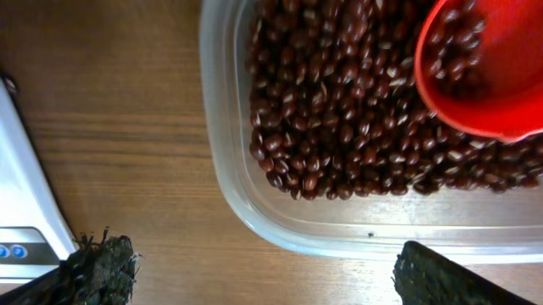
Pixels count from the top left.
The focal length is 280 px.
Compute the x-y correction (gripper frame, no approach) needed to point the gripper at the scoop @ <502, 115>. I need it in centimeters. Reply in plain English. Approximately 8.6 cm to the right and 4.2 cm up.
Tell me whether the scale @ <36, 237> sits left of the fingers. yep
Compute the distance along the gripper's forward axis from the finger tips to the scale @ <36, 237>. I need it in centimeters. Reply in plain English. The scale @ <36, 237> is 7.5 cm ahead.
If we only count the gripper's forward direction, how far is the scoop @ <502, 115> from the fingertips, in centimeters? Reply in plain English. 2.6 cm forward.
